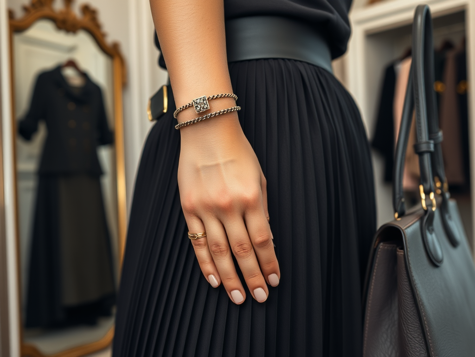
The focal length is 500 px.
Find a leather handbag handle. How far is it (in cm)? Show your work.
Pixel: (423, 132)
Edge pixels: (419, 6), (434, 263)
Span in the image = √((434 - 419)² + (263 - 6)²) = 257 px
Actual span ≈ 25.4 cm
Distance = focal length · actual span / span in the image = 500 · 25.4 / 257 = 49.4 cm
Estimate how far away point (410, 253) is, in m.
0.447
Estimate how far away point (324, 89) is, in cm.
51.0
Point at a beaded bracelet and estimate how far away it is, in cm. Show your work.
Pixel: (207, 116)
Edge pixels: (175, 126), (240, 106)
Span in the image = √((240 - 175)² + (126 - 106)²) = 68 px
Actual span ≈ 5.9 cm
Distance = focal length · actual span / span in the image = 500 · 5.9 / 68 = 43.4 cm
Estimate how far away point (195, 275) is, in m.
0.446
